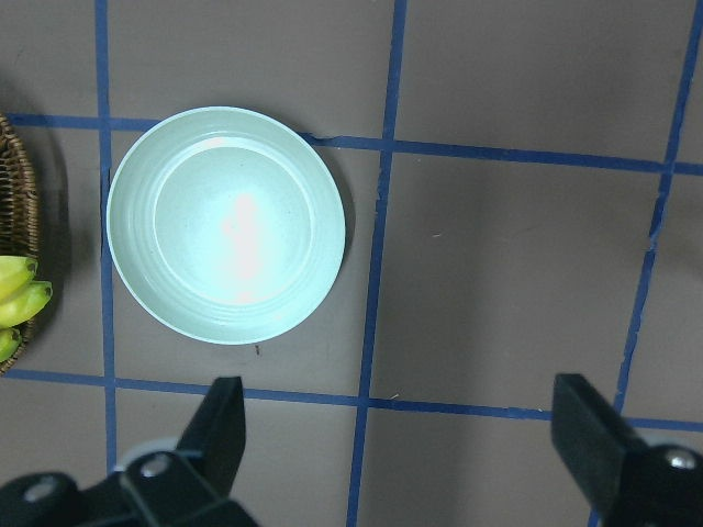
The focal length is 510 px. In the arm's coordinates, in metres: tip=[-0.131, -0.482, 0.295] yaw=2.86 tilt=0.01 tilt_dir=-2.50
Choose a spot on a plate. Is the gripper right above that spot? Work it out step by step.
Plate: pixel (225, 213)
Spot straight below the gripper: (378, 240)
Error right in the image: about -0.132 m
Error up in the image: about 0.026 m
Image right, in the arm's axes = (cos(yaw), sin(yaw)) = (cos(2.86), sin(2.86)) = (-0.961, 0.278)
Image up, in the arm's axes = (-sin(yaw), cos(yaw)) = (-0.278, -0.961)
Move = error right * image right + error up * image up = -0.132 * (-0.961, 0.278) + 0.026 * (-0.278, -0.961) = (0.120, -0.062) m
New position = tip + move = (-0.131, -0.482) + (0.120, -0.062) = (-0.011, -0.544) m
Length of the move = sqrt(0.120^2 + (-0.062)^2) = 0.135 m
Lined up (within 0.02 m)? 0.135 >= 0.02, so no
